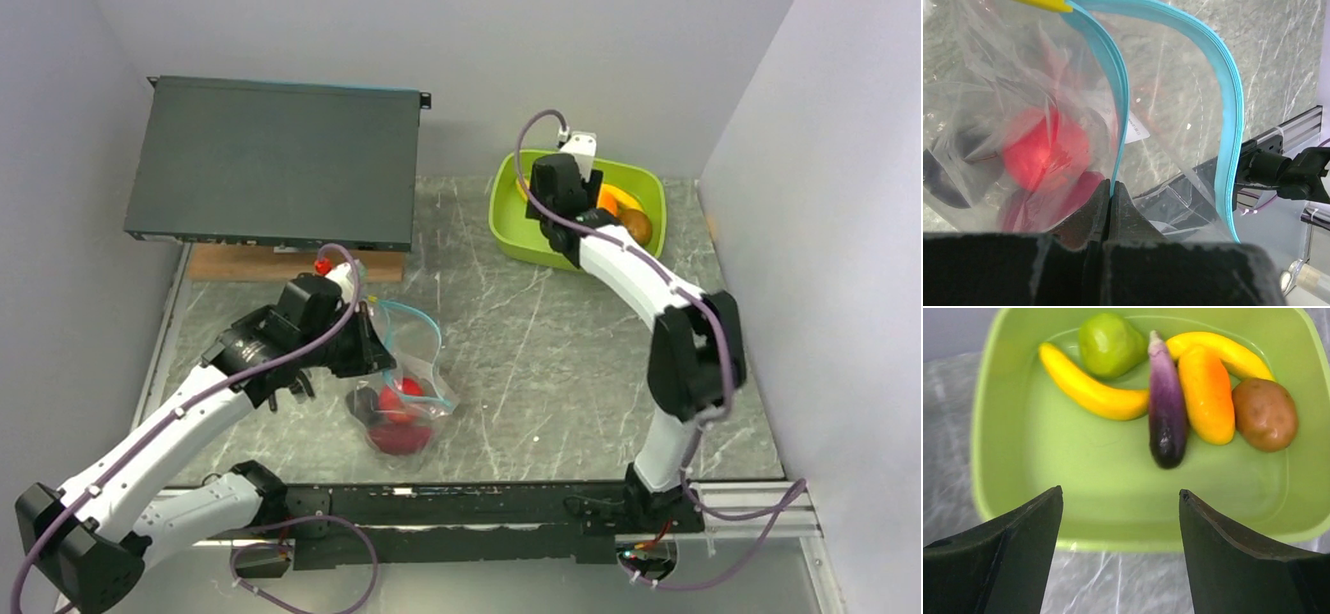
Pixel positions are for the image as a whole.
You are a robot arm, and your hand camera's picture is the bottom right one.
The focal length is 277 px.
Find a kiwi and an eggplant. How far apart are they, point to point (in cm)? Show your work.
Kiwi: at (1265, 413), depth ≈ 29.9 cm
Eggplant: at (1166, 410), depth ≈ 30.2 cm
Offset in the image plane ≈ 10.8 cm
Depth offset = 30.2 - 29.9 = 0.3 cm
Total distance = √(offset in the image plane² + depth offset²) = √(10.8² + 0.3²) = 10.8 cm
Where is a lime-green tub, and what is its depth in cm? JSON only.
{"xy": [982, 435], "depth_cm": 26.0}
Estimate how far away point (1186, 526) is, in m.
0.126
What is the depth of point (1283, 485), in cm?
32.6
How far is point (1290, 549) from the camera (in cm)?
7.1
